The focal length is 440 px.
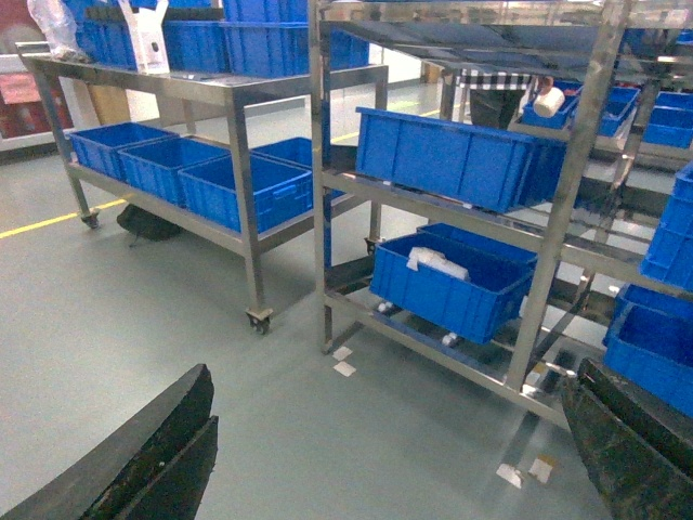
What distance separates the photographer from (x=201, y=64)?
164.8 centimetres

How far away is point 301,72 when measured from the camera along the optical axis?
4.928 ft

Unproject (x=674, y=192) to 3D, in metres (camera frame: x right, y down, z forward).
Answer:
(0.476, -0.118, 0.653)

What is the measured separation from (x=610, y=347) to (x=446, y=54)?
90.5cm

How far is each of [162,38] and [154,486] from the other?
75.15 inches

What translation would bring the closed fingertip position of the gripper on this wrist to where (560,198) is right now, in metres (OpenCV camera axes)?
(0.381, -0.160, 0.735)

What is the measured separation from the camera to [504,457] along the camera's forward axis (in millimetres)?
1219

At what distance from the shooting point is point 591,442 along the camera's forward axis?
9.3cm

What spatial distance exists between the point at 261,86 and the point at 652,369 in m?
1.272

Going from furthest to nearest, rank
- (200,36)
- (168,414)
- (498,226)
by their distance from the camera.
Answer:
1. (200,36)
2. (498,226)
3. (168,414)

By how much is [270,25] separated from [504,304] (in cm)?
113.6

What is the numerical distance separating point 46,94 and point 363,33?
1750 mm

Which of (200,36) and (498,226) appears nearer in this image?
(498,226)

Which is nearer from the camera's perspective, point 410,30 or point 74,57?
point 410,30

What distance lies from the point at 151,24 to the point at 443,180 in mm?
1267

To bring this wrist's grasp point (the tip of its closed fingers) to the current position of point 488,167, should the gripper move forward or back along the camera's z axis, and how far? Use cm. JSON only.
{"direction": "forward", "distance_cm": 87.5}

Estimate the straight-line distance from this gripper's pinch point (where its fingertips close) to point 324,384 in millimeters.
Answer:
1401

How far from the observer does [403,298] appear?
4.451 feet

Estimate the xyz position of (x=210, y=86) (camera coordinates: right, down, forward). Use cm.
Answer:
(-42.8, -54.3, 128.3)

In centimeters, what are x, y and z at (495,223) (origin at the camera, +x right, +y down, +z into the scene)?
(29.9, -10.1, 94.4)

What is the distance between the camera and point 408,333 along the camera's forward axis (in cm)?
126.8

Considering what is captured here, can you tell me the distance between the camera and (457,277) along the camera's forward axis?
122.3 cm

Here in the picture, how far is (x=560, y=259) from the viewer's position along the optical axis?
882mm

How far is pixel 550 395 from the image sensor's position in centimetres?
106.2

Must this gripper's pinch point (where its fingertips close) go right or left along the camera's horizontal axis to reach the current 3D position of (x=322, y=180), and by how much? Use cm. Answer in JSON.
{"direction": "left", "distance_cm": 10.5}

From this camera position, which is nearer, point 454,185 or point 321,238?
point 454,185

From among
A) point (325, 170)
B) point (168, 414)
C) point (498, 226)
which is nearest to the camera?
point (168, 414)
